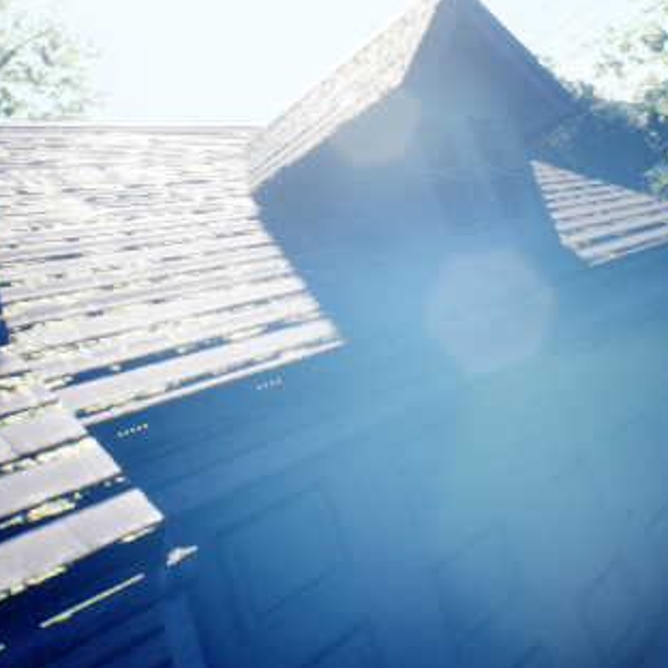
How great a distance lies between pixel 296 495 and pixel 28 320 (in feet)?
6.76

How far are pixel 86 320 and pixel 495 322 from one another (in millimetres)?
3173

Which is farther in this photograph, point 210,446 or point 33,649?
point 210,446

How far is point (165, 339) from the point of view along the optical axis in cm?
472

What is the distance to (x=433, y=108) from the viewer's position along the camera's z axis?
7.08 metres

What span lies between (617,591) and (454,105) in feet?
16.8

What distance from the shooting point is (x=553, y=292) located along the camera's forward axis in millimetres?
6387

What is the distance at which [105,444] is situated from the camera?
3692 millimetres

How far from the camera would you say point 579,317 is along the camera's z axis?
733 cm

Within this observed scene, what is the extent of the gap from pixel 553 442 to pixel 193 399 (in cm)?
375

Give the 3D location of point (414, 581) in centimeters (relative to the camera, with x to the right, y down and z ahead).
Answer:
(61, 169, 523)

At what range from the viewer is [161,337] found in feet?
15.5

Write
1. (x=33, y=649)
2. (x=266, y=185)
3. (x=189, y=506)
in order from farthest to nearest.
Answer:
1. (x=266, y=185)
2. (x=189, y=506)
3. (x=33, y=649)

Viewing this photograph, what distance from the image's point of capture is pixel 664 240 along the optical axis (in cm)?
863

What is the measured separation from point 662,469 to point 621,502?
987mm

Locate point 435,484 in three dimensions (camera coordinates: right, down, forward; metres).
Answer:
(0.82, 1.12, 5.57)

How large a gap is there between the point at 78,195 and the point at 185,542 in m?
4.17

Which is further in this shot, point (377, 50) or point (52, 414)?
point (377, 50)

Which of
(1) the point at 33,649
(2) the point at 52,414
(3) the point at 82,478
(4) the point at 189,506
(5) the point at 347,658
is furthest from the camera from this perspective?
(5) the point at 347,658

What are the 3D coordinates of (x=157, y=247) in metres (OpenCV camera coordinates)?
(-1.50, -0.79, 6.15)

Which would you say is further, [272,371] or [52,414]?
[272,371]

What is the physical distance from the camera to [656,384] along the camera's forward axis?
8.02 m

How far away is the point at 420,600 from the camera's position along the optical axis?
5.23 m
